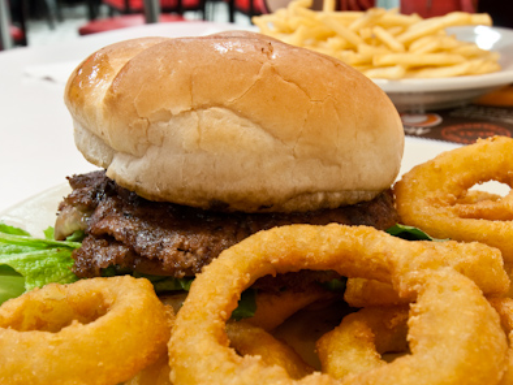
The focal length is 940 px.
Q1. how long is the thing, the beef patty @ 175,228
Answer in cm. No need to be exact. Leave out the unit.
A1. 12

Q2. 7 cm wide hole, the hamburger @ 219,150 pass or not
Return a boolean.
A2. False

Q3. Which one is farther, camera-wise: the hamburger @ 219,150 or the stack of onion rings @ 353,377?
A3. hamburger

